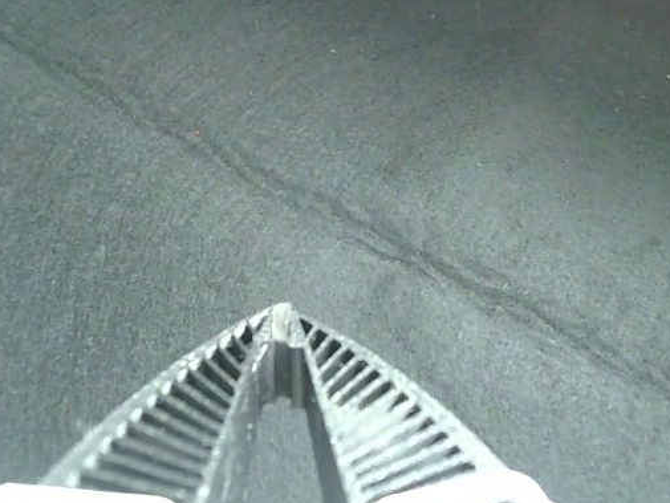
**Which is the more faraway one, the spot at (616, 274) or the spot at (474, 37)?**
spot at (474, 37)

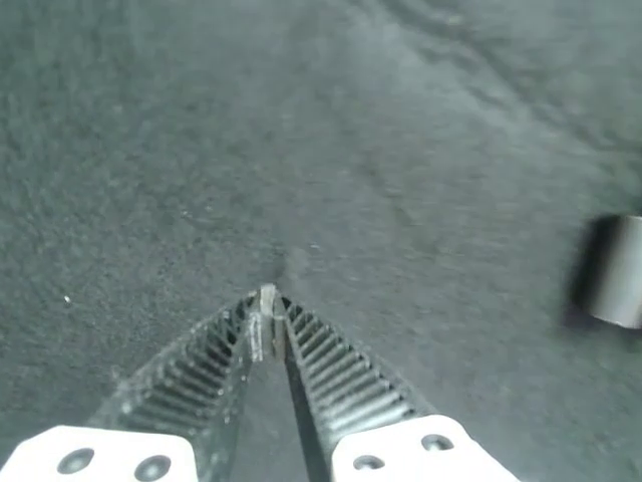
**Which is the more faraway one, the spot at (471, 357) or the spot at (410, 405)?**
spot at (471, 357)

